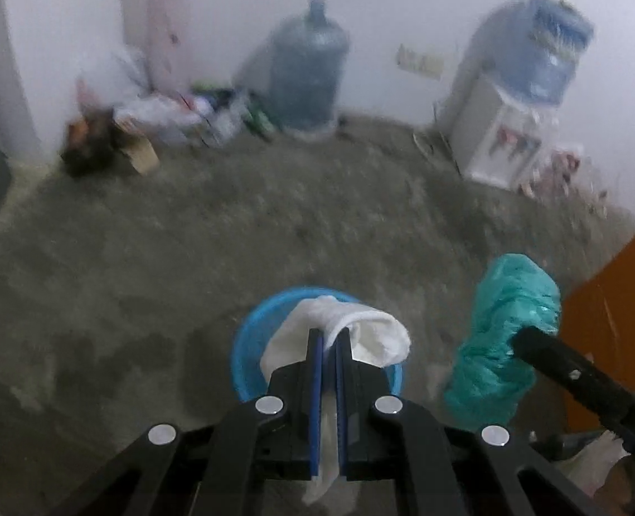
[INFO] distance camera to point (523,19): 29 inches
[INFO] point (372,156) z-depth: 45 inches
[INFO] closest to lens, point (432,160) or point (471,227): Point (471,227)
